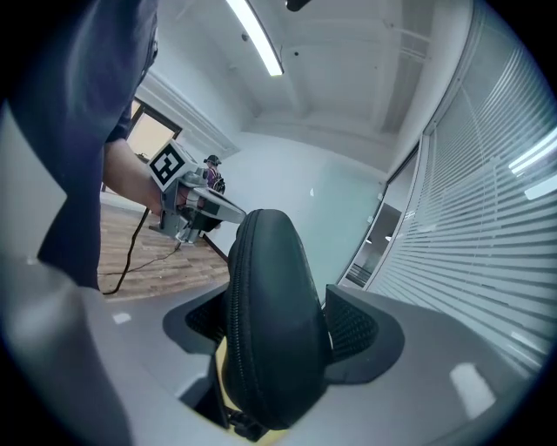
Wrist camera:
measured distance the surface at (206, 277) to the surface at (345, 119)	3.4 m
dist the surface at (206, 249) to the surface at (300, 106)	3.2 m
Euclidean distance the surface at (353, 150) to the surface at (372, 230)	1.3 m
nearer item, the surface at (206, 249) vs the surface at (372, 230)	the surface at (372, 230)
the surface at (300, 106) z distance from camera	2.0 m
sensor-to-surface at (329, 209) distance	1.7 m
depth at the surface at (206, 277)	1.6 m
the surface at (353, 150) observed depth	1.7 m
